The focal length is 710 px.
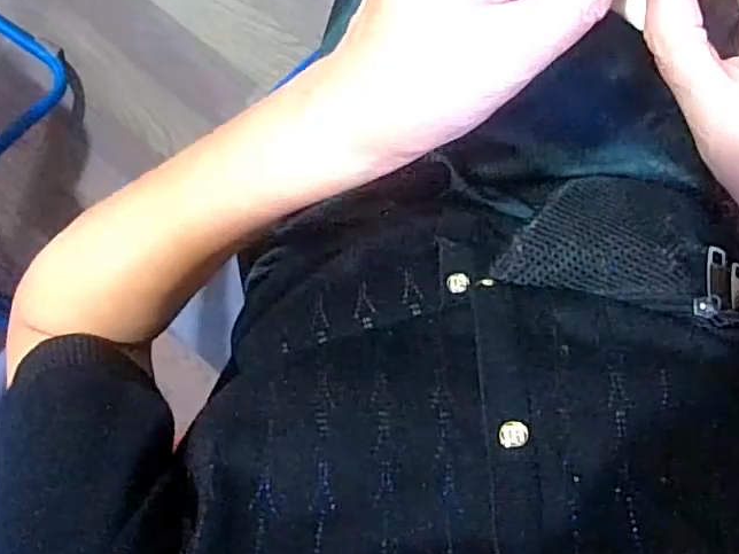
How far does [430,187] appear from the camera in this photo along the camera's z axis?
1.367 feet

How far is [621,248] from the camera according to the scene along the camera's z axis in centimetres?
34.2

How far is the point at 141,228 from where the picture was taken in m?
0.291

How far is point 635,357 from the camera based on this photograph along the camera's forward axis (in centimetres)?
29.1

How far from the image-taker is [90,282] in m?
0.305

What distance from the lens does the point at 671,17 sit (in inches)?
7.83

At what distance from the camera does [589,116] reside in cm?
36.9

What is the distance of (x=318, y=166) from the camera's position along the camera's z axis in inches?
9.74
